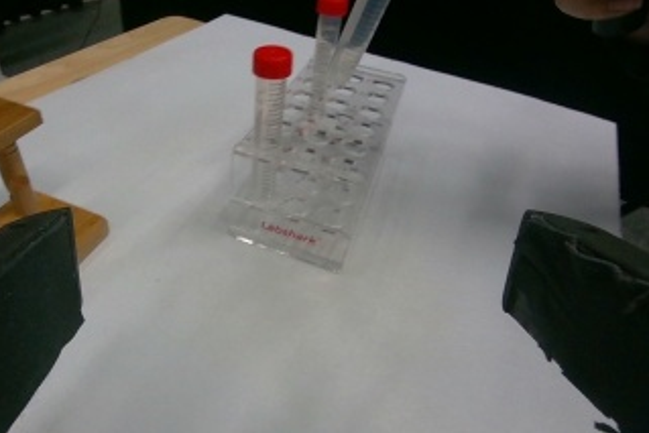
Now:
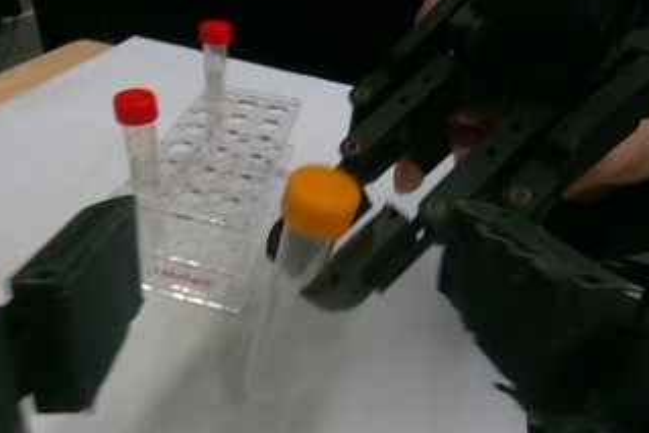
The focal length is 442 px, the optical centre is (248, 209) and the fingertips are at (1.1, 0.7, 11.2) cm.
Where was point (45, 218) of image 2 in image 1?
[154, 171]
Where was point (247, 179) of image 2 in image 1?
[359, 145]
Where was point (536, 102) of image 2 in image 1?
out of view
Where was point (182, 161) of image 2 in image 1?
[295, 124]
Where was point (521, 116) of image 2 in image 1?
out of view
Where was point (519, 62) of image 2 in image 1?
out of view
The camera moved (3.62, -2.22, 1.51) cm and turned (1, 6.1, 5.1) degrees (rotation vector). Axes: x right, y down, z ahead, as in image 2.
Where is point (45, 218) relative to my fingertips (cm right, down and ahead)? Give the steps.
In image 1: (154, 171)
Lens distortion: small
Without the rotation = (154, 171) rotated by (-1, -6.1, -5.1) degrees = (101, 189)
Shift in x = 101 - 45 = 56 px
Pixels from centre = 101 - 248 = -147 px
Depth = (focal length * move right - pixels from centre * move ahead) / shift = (442 * 3.62 - (-147) * 1.51) / 56 = (1600.04 - (-221.97)) / 56 = 1822.01 / 56 = 32.5 cm
Right of the camera = (x - centre x) * depth / focal length = (45 - 248) * 32.5 / 442 = -14.9 cm
Down from the camera = (y - centre y) * depth / focal length = (218 - 209) * 32.5 / 442 = 0.7 cm
Offset = (right, down, depth) - fingertips = (-14.9, 0.7, 32.5) - (1.1, 0.7, 11.2) = (-16.0, 0.0, 21.3) cm
If I closed now, would that point be between the fingertips? no
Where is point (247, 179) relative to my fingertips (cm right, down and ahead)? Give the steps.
In image 1: (359, 145)
Lens distortion: small
Without the rotation = (359, 145) rotated by (-1, -6.1, -5.1) degrees = (304, 147)
Shift in x = 304 - 247 = 57 px
Pixels from centre = 304 - 248 = 56 px
Depth = (focal length * move right - pixels from centre * move ahead) / shift = (442 * 3.62 - 56 * 1.51) / 57 = (1600.04 - 84.56) / 57 = 1515.48 / 57 = 26.6 cm
Right of the camera = (x - centre x) * depth / focal length = (247 - 248) * 26.6 / 442 = -0.1 cm
Down from the camera = (y - centre y) * depth / focal length = (179 - 209) * 26.6 / 442 = -1.8 cm
Offset = (right, down, depth) - fingertips = (-0.1, -1.8, 26.6) - (1.1, 0.7, 11.2) = (-1.2, -2.5, 15.4) cm
If I closed now, would that point be between the fingertips? no
